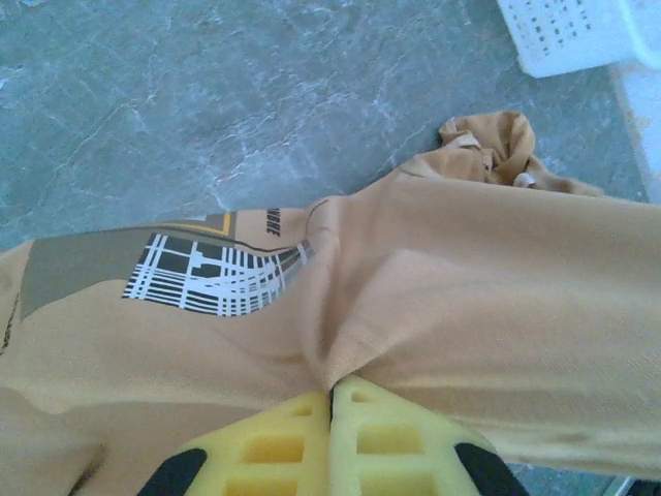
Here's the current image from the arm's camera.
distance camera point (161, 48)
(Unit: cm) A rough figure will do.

24 cm

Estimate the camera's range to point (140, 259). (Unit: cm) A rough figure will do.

19 cm

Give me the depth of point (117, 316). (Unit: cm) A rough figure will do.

18 cm

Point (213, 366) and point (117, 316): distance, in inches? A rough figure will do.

2 in

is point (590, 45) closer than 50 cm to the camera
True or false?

True

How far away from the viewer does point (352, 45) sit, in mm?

302 mm

